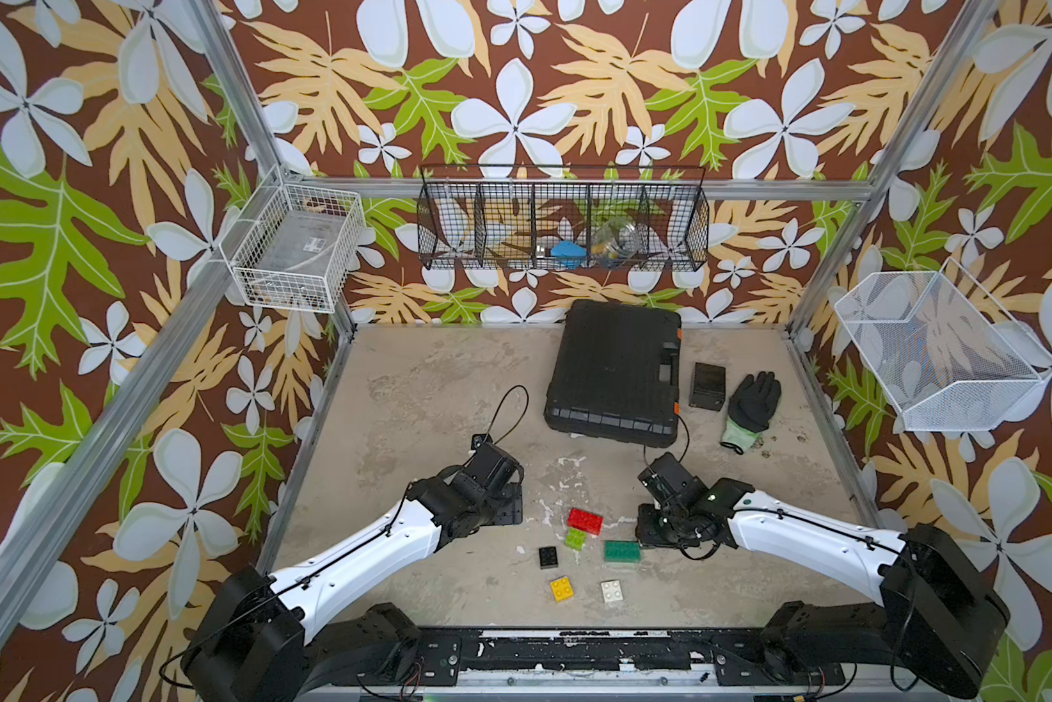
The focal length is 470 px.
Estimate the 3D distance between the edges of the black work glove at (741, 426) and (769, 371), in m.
0.168
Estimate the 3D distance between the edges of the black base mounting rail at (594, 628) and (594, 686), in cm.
8.2
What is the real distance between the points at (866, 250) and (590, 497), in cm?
78.9
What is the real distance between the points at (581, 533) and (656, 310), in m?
0.621
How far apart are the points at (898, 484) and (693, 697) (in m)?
0.556
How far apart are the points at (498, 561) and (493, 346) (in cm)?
53.3
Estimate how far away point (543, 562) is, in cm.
83.8
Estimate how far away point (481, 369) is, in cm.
114.8
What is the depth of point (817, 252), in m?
1.088
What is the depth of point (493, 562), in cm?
85.9
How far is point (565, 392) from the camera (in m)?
1.011
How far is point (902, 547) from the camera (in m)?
0.468
